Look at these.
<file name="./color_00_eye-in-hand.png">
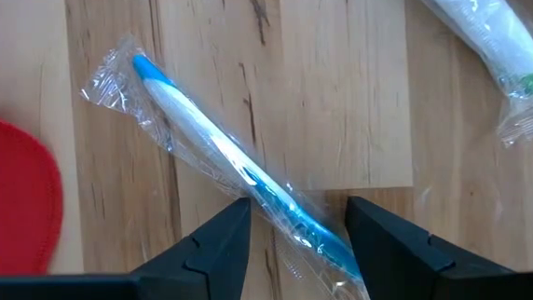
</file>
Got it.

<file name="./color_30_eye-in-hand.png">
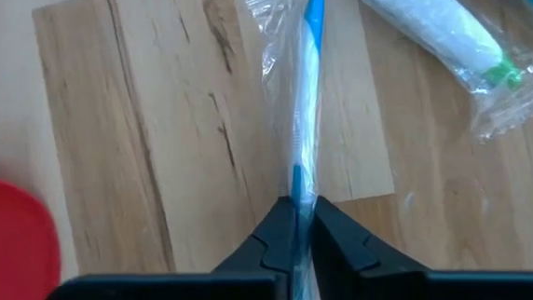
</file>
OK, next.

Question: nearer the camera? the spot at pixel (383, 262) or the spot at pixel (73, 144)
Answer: the spot at pixel (383, 262)

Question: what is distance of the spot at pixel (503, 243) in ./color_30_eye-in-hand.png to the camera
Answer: approximately 0.093 meters

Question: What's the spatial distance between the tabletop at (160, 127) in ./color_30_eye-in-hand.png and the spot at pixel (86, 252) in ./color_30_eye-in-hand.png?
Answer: approximately 0.060 meters

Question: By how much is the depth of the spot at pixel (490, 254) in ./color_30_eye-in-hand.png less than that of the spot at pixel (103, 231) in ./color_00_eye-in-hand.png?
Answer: 0.022 meters

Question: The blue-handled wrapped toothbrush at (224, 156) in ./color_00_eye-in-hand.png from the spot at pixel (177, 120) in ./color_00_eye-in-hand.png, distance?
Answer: approximately 0.021 meters

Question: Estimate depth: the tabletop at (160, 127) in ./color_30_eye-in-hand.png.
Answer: approximately 0.117 meters

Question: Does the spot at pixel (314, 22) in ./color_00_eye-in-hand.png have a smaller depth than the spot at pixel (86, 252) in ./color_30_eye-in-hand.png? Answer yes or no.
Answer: yes

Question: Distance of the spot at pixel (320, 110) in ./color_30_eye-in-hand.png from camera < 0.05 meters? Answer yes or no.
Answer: no

